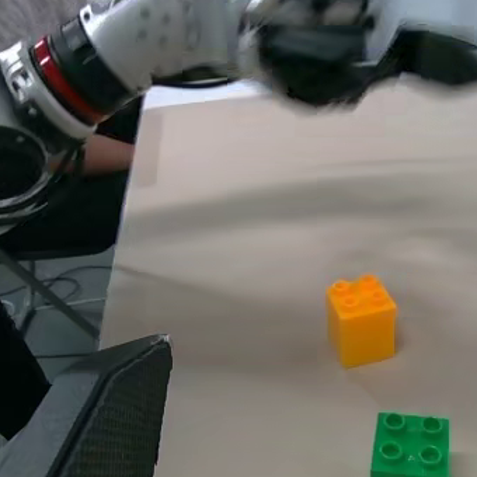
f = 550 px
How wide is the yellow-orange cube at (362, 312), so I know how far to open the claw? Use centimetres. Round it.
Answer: 4 centimetres or so.
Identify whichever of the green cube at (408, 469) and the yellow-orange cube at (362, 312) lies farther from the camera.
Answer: The farther one is the yellow-orange cube.
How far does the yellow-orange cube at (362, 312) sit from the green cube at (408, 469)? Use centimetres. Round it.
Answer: I'd say 10 centimetres.
